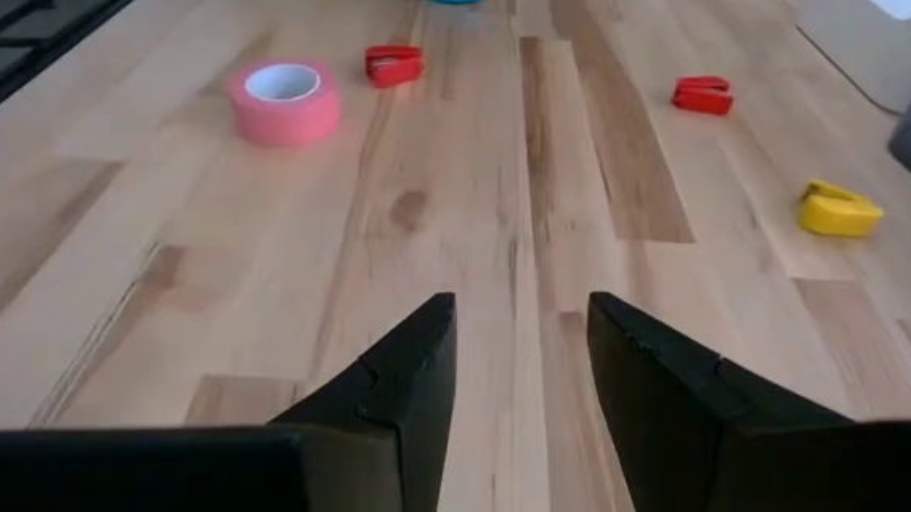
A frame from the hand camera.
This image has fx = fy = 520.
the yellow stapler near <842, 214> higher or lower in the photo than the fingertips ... higher
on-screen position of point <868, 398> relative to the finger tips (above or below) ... below
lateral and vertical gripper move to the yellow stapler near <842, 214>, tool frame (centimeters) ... 19 to the right / 4 down
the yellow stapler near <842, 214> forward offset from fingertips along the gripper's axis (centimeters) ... 17
